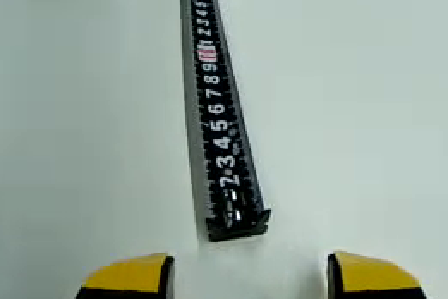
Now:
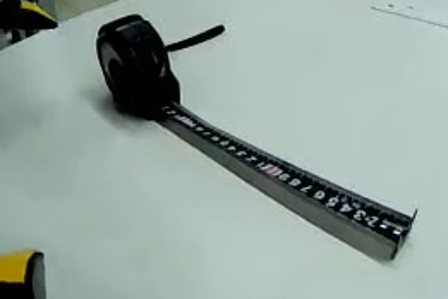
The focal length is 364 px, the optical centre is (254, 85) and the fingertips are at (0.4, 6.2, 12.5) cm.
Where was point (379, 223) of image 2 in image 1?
[231, 188]
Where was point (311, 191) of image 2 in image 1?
[214, 99]
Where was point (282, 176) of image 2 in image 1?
[209, 65]
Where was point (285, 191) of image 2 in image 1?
[194, 82]
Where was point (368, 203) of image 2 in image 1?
[246, 157]
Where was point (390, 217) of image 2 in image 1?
[249, 193]
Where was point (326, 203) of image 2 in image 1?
[212, 122]
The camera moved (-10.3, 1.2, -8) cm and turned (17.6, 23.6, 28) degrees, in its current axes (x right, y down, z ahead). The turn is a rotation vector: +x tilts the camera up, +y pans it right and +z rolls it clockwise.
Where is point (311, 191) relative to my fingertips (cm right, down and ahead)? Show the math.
Same point in image 1: (214, 99)
Lens distortion: small
With the camera's turn undone = (214, 99) rotated by (-17.6, -23.6, -28) degrees = (87, 287)
Parallax in x = 87 - 311 = -224 px
Pixels from centre = 87 - 254 = -167 px
Depth = (focal length * move right - pixels from centre * move ahead) / parallax = (364 * (-10.3) - (-167) * (-8)) / (-224) = (-3749.2 - 1336) / (-224) = -5085.2 / (-224) = 22.7 cm
Right of the camera ~ 3.7 cm
Down from the camera ~ 6.9 cm
From the fingertips = (right, down, depth) - fingertips = (3.7, 6.9, 22.7) - (0.4, 6.2, 12.5) = (3.3, 0.7, 10.2) cm
Between the fingers? no
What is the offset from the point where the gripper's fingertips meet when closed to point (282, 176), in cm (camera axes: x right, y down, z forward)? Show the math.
Same point in image 1: (209, 65)
Lens distortion: small
With the camera's turn undone = (209, 65) rotated by (-17.6, -23.6, -28) degrees = (63, 252)
Parallax in x = 63 - 282 = -219 px
Pixels from centre = 63 - 254 = -191 px
Depth = (focal length * move right - pixels from centre * move ahead) / parallax = (364 * (-10.3) - (-191) * (-8)) / (-219) = (-3749.2 - 1528) / (-219) = -5277.2 / (-219) = 24.1 cm
Right of the camera = (x - centre x) * depth / focal length = (282 - 254) * 24.1 / 364 = 1.9 cm
Down from the camera = (y - centre y) * depth / focal length = (176 - 85) * 24.1 / 364 = 6.0 cm
From the fingertips = (right, down, depth) - fingertips = (1.9, 6.0, 24.1) - (0.4, 6.2, 12.5) = (1.5, -0.2, 11.6) cm
Between the fingers? no
